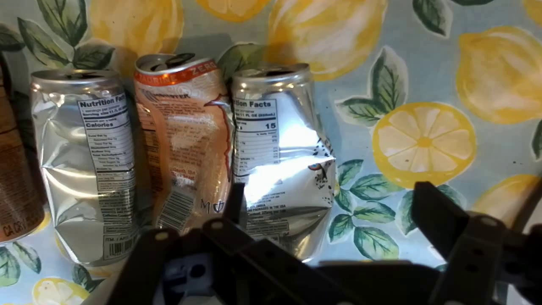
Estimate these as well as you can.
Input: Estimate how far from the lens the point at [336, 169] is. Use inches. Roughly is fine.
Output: 10 inches
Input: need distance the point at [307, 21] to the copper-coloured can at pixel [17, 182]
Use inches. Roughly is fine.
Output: 11 inches
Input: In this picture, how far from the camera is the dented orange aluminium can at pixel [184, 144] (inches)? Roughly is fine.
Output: 10 inches
